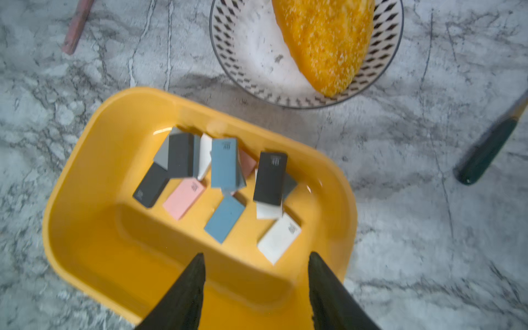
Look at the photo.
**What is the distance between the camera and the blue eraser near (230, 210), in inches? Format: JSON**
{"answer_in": 7.8}

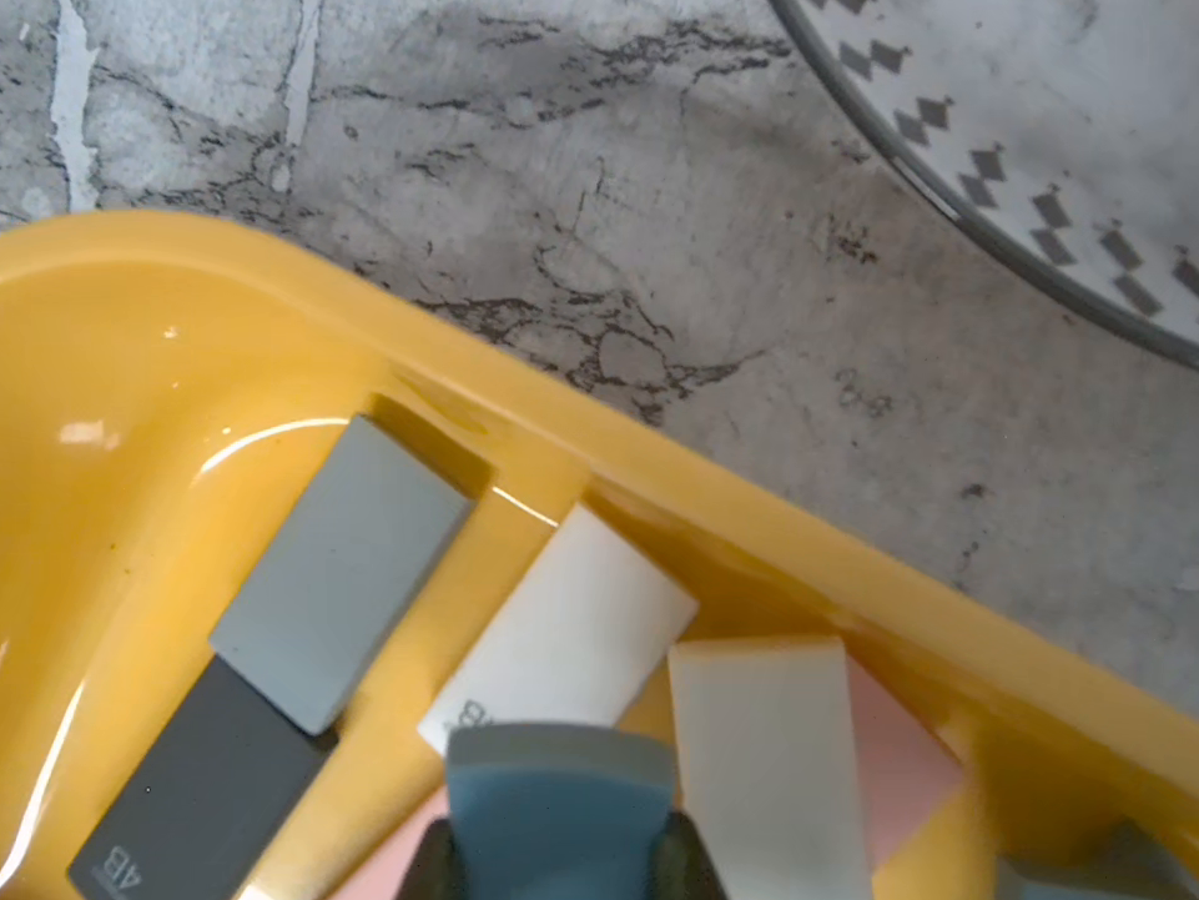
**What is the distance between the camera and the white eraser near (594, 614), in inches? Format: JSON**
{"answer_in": 5.2}

